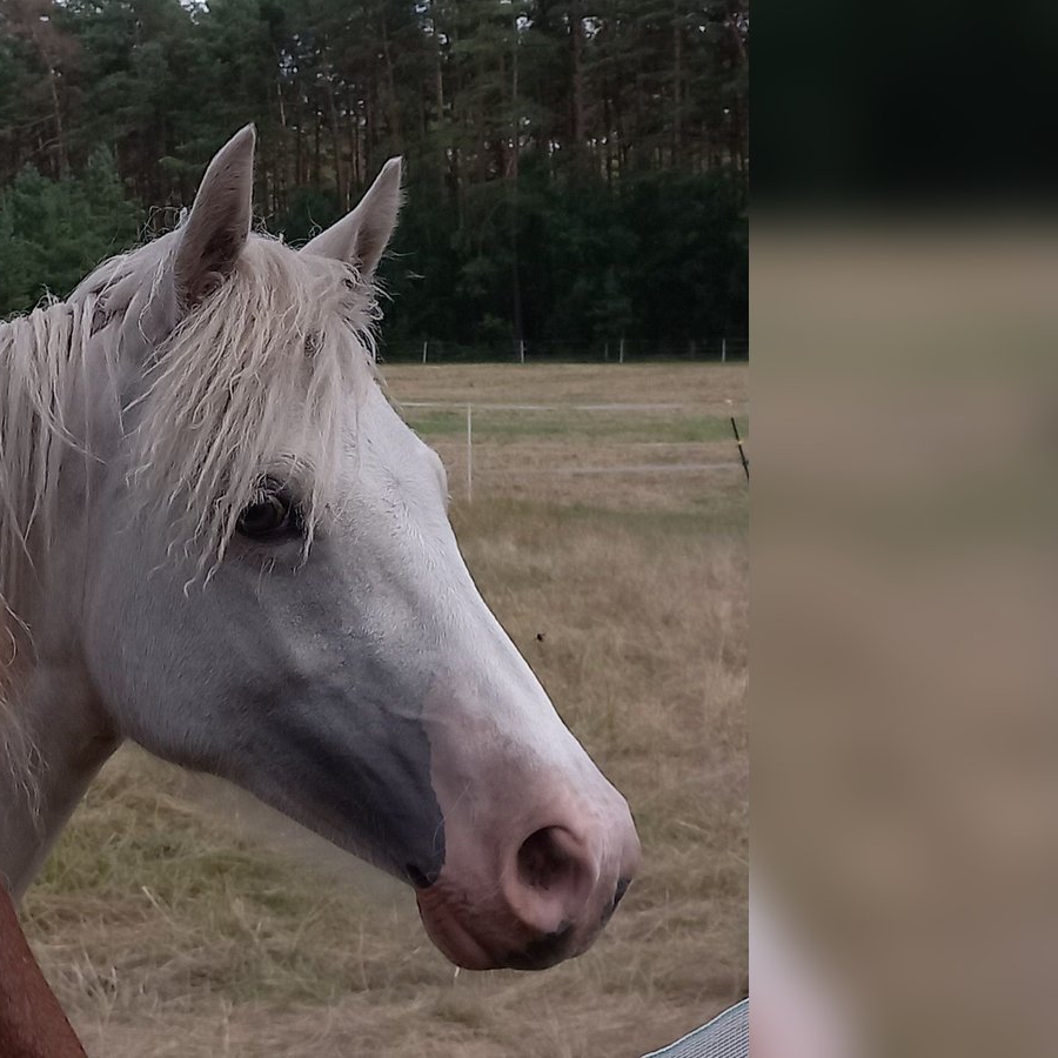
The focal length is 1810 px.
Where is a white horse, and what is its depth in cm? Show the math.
Location: (273, 578)
Endpoints: (75, 290), (543, 962)
Span in the image = √((543 - 75)² + (962 - 290)²) = 819 px
Physical span ≈ 56.0 cm
Depth = focal length × physical span / span in the image = 1810 × 56.0 / 819 = 123.8 cm
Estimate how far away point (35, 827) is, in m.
1.321
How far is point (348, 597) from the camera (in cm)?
121.0
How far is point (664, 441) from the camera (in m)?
1.363
